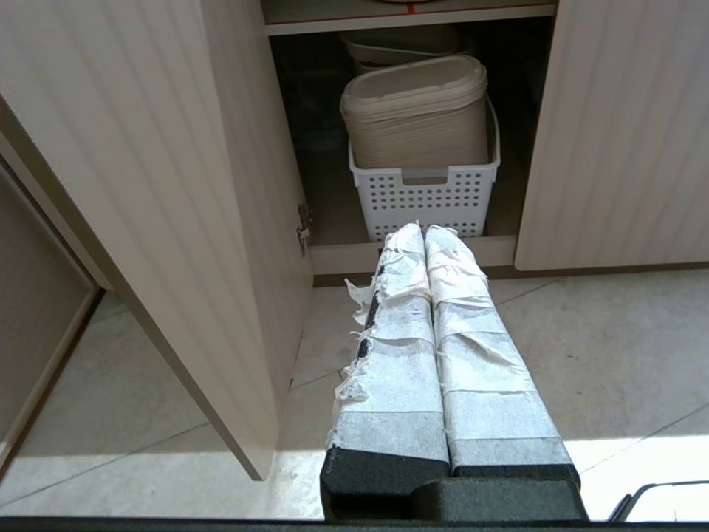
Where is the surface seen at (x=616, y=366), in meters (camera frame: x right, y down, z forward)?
(0.450, 0.172, 0.788)

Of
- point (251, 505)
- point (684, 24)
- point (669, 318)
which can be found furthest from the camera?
point (669, 318)

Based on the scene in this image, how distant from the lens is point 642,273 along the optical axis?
91.9 cm

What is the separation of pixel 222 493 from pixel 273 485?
75 millimetres

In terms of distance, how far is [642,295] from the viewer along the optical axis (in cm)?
88.1

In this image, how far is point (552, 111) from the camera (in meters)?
0.675

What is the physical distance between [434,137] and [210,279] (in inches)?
17.28

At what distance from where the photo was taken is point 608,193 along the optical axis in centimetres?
77.1

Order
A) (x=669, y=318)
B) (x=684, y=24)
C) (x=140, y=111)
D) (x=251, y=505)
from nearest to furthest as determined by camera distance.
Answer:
(x=140, y=111) < (x=684, y=24) < (x=251, y=505) < (x=669, y=318)

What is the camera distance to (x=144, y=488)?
736mm

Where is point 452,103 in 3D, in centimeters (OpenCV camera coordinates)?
(15.2, -25.1, 73.2)

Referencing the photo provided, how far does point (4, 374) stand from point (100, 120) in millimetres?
642

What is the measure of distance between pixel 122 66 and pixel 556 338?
773mm

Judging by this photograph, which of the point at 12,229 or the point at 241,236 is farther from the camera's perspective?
the point at 12,229

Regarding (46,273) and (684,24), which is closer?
(684,24)

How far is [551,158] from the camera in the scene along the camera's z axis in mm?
730

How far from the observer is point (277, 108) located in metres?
0.750

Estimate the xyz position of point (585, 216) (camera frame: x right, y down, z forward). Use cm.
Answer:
(40.1, -8.6, 80.6)

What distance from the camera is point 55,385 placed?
2.920 ft

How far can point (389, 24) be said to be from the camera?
71.5cm

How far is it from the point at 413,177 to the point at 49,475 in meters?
0.755

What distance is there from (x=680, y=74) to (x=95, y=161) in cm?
71.1
